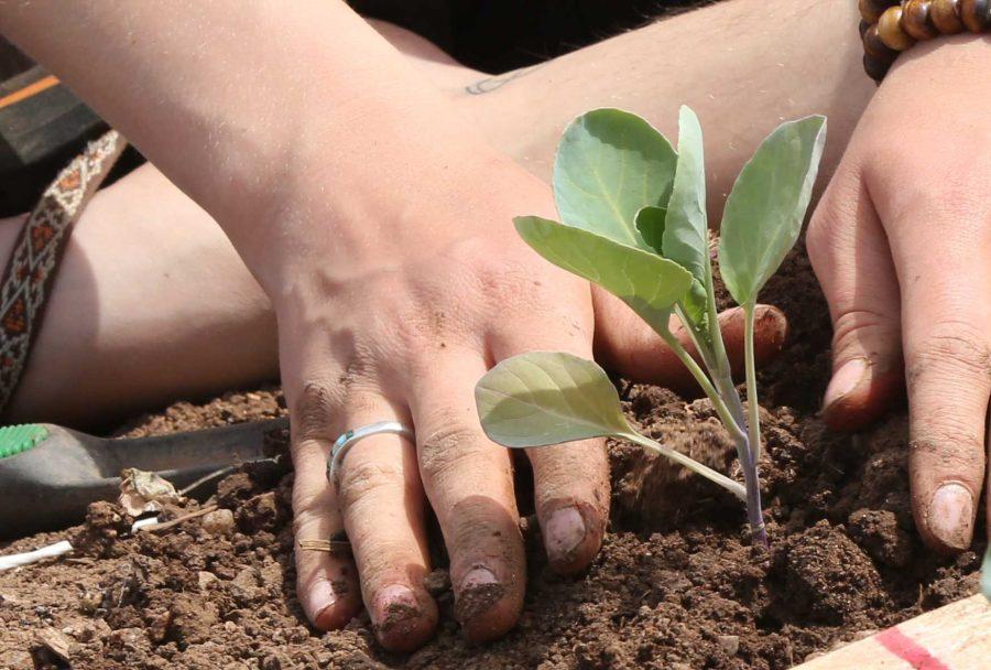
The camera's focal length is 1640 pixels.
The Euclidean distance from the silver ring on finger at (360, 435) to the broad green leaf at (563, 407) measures 8.3 cm.
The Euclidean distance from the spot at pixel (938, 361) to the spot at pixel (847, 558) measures 4.8 cm.
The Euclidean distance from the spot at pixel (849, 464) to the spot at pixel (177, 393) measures 29.1 cm.
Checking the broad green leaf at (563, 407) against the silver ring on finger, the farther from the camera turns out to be the silver ring on finger.
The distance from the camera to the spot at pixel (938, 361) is 36.3 cm.
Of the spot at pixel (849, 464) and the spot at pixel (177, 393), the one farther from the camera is the spot at pixel (177, 393).
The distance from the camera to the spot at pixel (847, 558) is 35.9 cm.
